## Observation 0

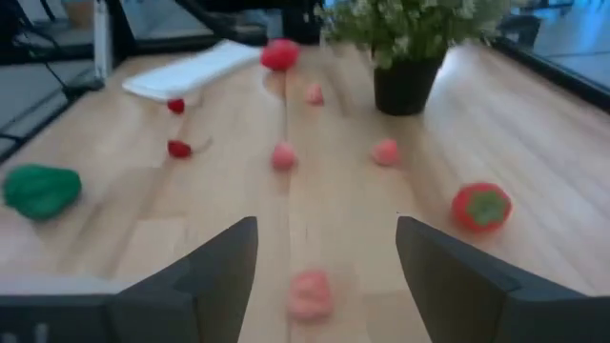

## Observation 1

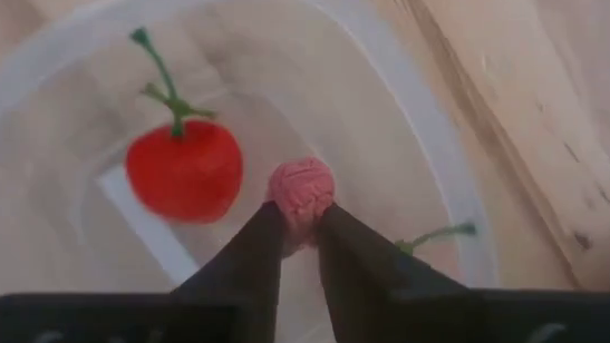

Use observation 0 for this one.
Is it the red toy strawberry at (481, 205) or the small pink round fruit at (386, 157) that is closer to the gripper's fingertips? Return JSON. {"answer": "red toy strawberry"}
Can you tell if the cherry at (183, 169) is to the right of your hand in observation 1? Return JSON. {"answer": false}
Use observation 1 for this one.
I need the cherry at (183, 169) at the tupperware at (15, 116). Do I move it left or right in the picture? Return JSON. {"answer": "left"}
